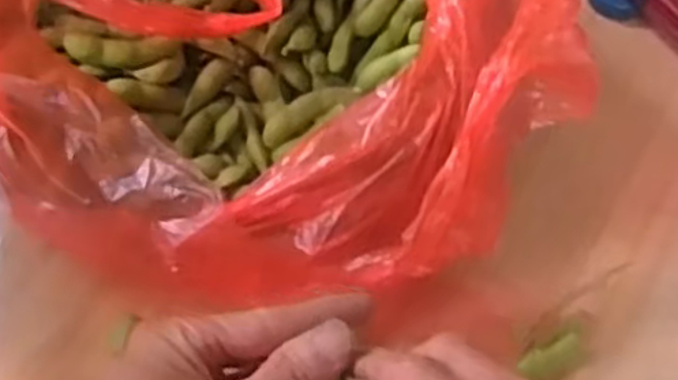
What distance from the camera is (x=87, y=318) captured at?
42.1 cm

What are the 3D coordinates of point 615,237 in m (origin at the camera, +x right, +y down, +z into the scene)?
(0.133, 0.022, 0.480)

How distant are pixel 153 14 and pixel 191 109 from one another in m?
0.064

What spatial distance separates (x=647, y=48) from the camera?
530 mm

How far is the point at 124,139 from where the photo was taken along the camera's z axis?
39.8 centimetres

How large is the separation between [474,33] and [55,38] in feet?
0.643

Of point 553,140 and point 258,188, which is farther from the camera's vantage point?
point 553,140

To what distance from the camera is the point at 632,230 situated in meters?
0.483

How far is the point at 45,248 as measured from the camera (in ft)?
1.410

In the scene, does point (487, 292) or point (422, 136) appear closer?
point (422, 136)

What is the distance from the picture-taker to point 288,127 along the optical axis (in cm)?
44.2

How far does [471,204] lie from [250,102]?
4.87 inches

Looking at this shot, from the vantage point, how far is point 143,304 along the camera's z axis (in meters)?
0.423

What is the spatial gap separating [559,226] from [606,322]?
5.3 cm

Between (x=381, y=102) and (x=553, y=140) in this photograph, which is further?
(x=553, y=140)

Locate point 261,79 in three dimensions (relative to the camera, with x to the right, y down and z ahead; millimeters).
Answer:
(-40, -56, 455)

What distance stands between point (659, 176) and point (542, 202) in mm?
60

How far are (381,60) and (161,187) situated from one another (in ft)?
0.406

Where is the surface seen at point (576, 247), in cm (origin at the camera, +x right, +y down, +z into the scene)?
(11.3, 2.7, 47.7)

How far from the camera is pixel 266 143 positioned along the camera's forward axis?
0.443 meters

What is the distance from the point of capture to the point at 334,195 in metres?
0.411
